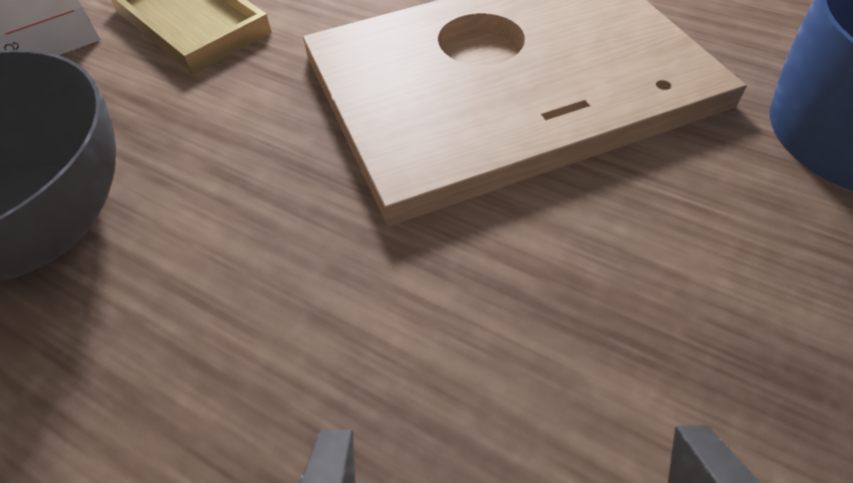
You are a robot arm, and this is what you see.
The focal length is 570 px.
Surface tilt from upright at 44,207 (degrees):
4
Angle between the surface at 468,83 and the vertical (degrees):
90
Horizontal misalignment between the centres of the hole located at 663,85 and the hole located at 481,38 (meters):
0.089
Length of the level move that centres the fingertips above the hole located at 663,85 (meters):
0.188
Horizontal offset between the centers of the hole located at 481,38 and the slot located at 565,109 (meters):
0.064
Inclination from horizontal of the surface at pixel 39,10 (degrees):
90
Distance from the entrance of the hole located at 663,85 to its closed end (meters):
0.004
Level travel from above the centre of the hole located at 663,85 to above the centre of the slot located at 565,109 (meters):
0.048
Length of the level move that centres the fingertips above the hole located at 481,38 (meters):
0.207
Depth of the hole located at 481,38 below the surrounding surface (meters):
0.011
